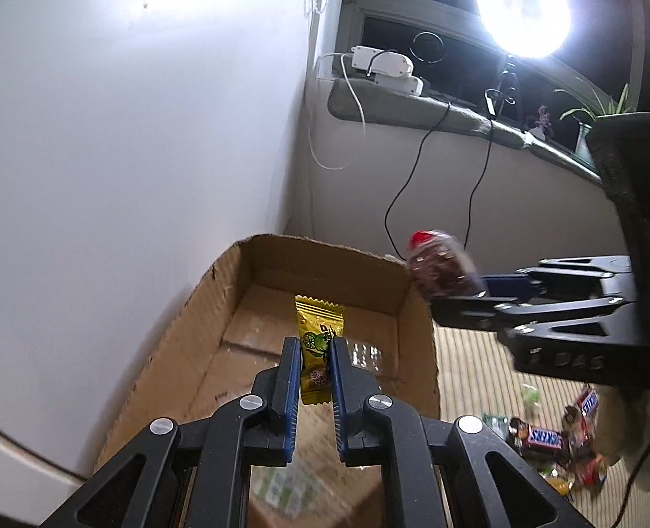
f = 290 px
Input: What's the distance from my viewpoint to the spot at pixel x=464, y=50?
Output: Approx. 99.8 centimeters
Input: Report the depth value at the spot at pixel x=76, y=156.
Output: Approx. 9.2 centimeters
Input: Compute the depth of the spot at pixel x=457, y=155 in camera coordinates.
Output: Approx. 51.6 centimeters
